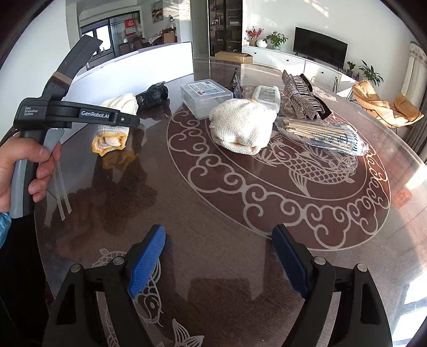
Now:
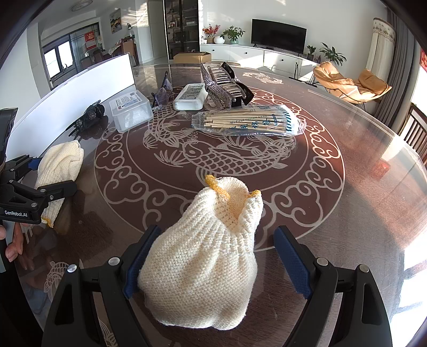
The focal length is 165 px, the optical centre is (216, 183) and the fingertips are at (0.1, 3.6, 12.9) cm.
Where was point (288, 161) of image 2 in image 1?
[354, 177]
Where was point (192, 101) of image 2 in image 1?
[271, 104]
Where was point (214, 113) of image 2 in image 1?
[295, 121]
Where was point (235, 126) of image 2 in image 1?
[314, 138]
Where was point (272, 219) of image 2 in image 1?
[348, 224]
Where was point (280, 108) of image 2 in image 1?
[348, 129]
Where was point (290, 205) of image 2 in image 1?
[358, 215]
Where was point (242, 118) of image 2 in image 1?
[321, 131]
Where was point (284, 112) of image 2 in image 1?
[352, 133]
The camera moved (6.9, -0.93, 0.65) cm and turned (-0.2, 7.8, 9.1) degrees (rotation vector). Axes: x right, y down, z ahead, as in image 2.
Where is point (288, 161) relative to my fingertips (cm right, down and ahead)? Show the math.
Match in image 1: (354, 177)
Lens distortion: too large to triangulate
Depth ≈ 16.7 cm
Right of the camera ≈ 7.9 cm
Down from the camera ≈ -2.5 cm
Offset = (right, down, depth) − fingertips = (7.9, -2.5, 16.7) − (0.1, 3.6, 12.9) = (7.8, -6.1, 3.8) cm
Between the fingers? no
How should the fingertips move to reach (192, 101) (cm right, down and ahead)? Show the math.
Match in image 1: (271, 104)
Lens distortion: too large to triangulate
Depth ≈ 22.1 cm
Right of the camera ≈ -3.6 cm
Down from the camera ≈ -12.3 cm
Offset = (right, down, depth) − fingertips = (-3.6, -12.3, 22.1) − (0.1, 3.6, 12.9) = (-3.7, -15.9, 9.2) cm
Between the fingers? no
